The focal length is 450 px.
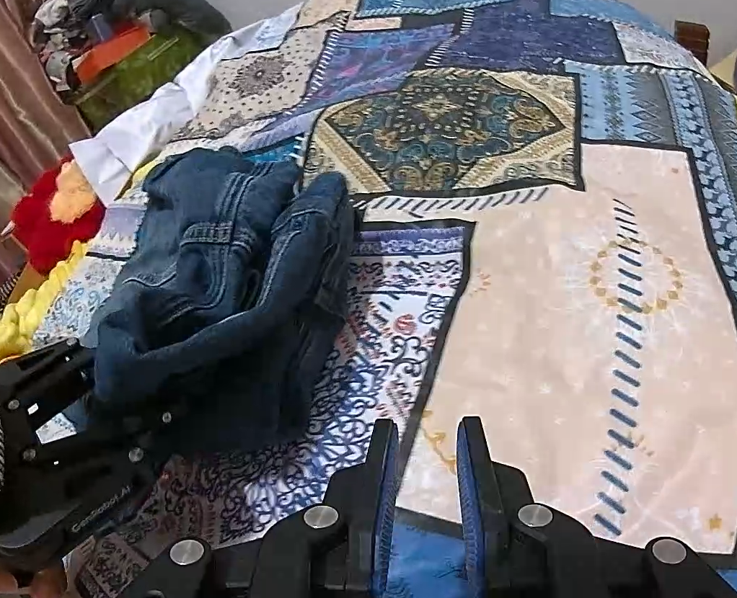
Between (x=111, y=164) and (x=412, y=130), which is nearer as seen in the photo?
(x=412, y=130)

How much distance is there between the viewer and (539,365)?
0.216 meters

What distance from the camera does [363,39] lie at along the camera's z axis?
0.598 meters

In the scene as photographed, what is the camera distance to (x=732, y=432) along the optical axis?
14.7cm

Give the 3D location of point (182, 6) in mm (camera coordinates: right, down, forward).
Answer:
(-766, -1130, 1335)

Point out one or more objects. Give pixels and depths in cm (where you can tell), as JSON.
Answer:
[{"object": "jacket", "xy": [220, 261], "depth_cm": 24.9}, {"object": "yellow blanket", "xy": [17, 318]}, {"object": "red plush", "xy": [53, 217], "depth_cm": 63.2}, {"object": "white cloth", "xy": [147, 123], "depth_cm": 71.3}]

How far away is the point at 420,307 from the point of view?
27.4 cm

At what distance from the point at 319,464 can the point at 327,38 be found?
634mm

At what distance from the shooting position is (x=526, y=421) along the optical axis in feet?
0.665

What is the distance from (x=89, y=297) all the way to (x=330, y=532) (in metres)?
0.527

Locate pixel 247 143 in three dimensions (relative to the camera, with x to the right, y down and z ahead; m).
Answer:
(-0.141, -0.175, 0.470)

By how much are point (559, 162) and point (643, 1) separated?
127.5 centimetres

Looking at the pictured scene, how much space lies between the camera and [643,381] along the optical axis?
182mm

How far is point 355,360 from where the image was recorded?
26.5 cm

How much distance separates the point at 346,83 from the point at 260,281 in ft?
1.272

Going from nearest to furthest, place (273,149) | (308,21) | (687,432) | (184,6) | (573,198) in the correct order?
(687,432), (573,198), (273,149), (308,21), (184,6)

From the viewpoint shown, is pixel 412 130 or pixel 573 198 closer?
pixel 573 198

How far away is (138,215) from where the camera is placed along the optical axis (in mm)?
524
